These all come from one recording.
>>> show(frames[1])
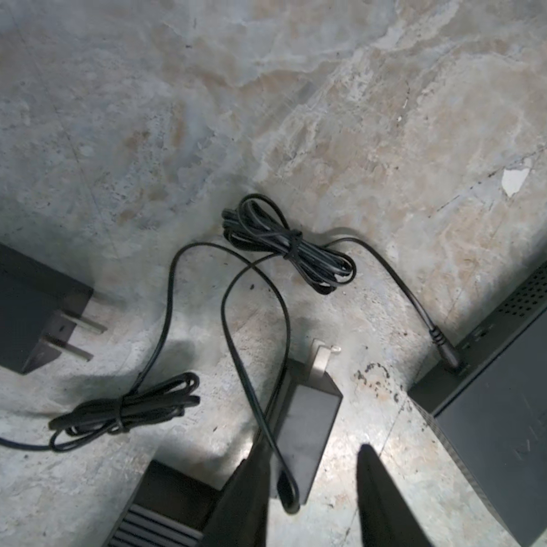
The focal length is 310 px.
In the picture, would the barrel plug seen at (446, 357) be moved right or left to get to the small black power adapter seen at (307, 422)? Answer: left
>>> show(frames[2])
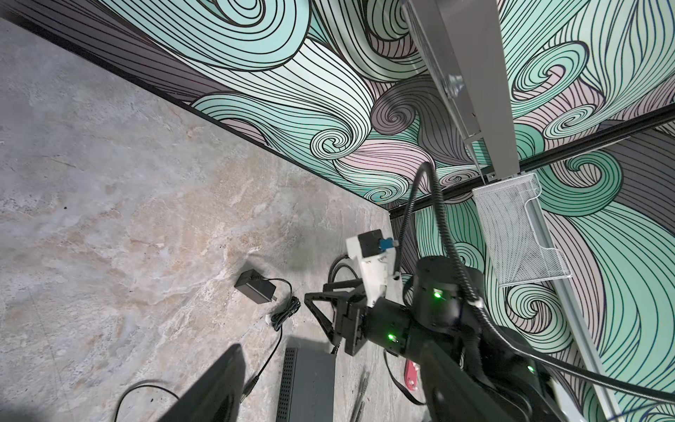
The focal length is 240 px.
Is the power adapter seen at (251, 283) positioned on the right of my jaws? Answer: no
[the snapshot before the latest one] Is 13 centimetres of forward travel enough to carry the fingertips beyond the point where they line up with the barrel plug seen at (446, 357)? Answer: yes
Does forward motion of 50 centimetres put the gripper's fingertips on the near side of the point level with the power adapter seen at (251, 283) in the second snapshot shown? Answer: no
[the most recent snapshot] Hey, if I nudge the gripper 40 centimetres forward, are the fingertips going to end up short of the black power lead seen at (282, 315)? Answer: no
